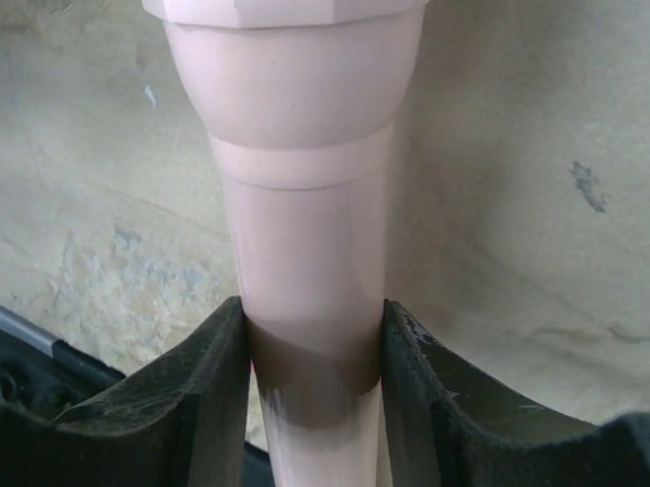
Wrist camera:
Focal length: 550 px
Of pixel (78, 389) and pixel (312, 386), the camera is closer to pixel (312, 386).
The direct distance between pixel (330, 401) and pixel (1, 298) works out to 11 inches.
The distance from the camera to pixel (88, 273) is 10 inches.
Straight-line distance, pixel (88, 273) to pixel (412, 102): 7 inches.
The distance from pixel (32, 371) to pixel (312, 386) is 10 inches.
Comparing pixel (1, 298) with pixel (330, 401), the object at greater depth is pixel (1, 298).
